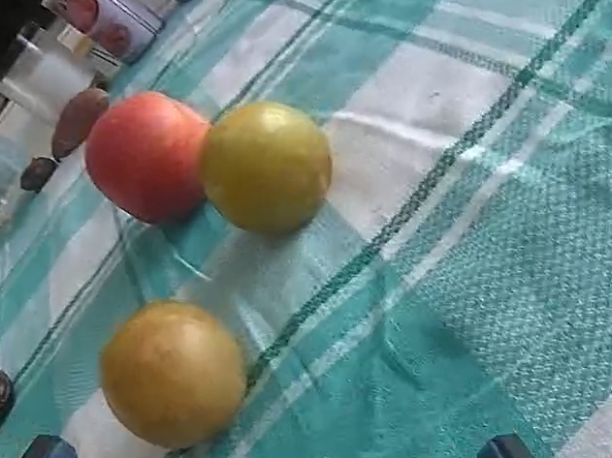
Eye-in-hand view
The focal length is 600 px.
1. Taking the small yellow fruit at x=267, y=166 as reference, does the big red fruit at x=144, y=148 lie to the right or left of it in the picture?
A. right
B. left
B
2. Can you confirm whether the small yellow fruit at x=267, y=166 is narrower than 7 centimeters?
A. Yes
B. No
A
